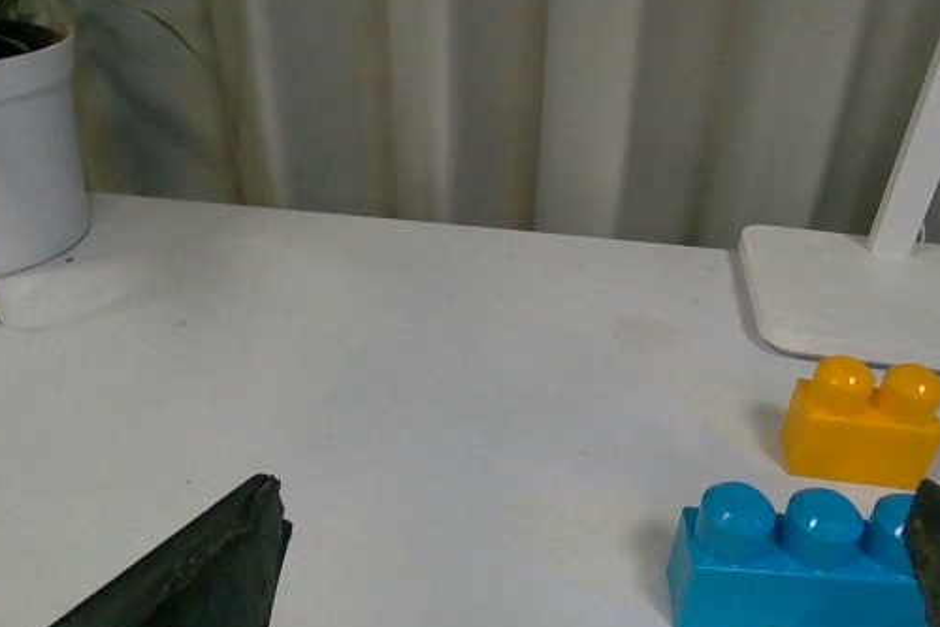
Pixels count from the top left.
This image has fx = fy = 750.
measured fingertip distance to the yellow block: 29.4 centimetres.
